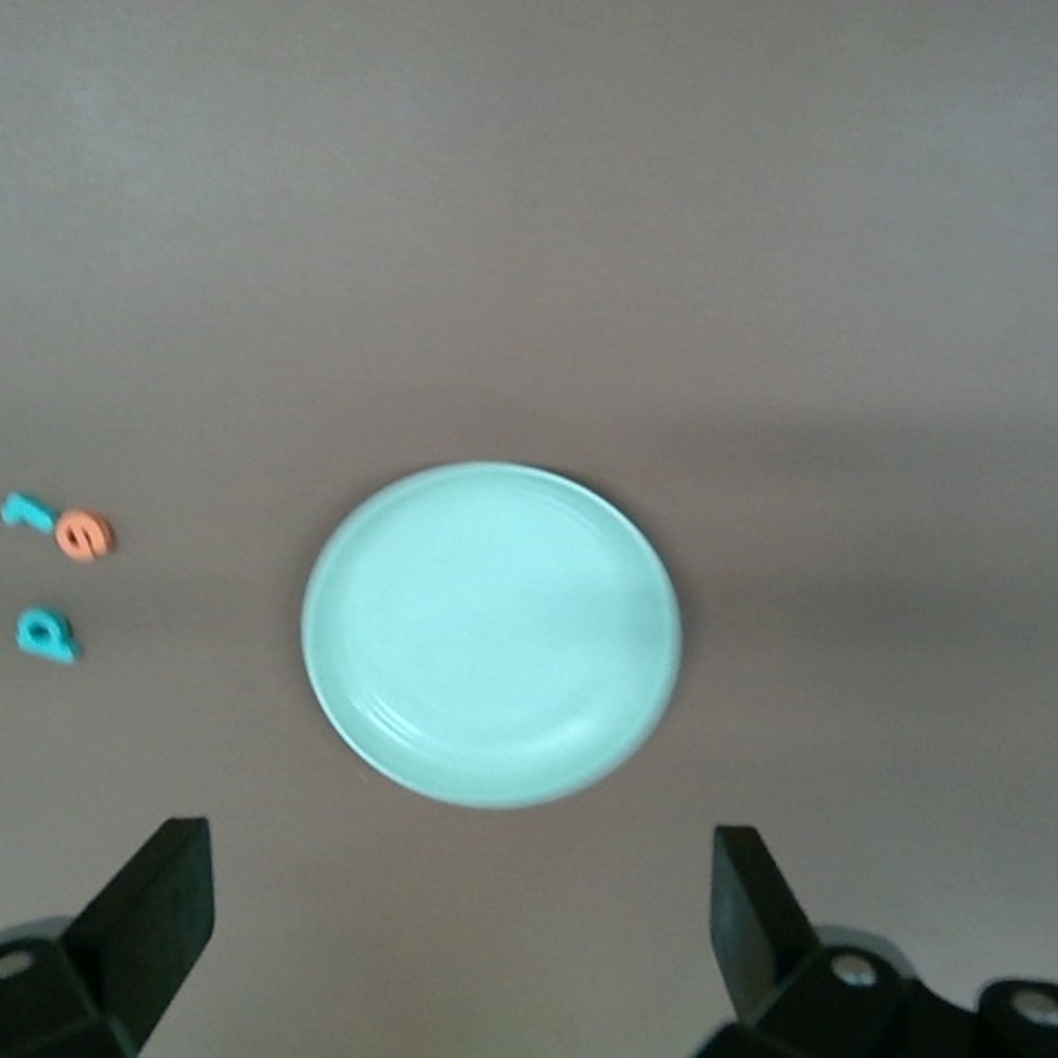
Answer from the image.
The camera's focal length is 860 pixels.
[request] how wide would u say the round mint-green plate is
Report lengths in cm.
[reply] 20.0
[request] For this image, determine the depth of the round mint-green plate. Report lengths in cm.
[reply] 47.4
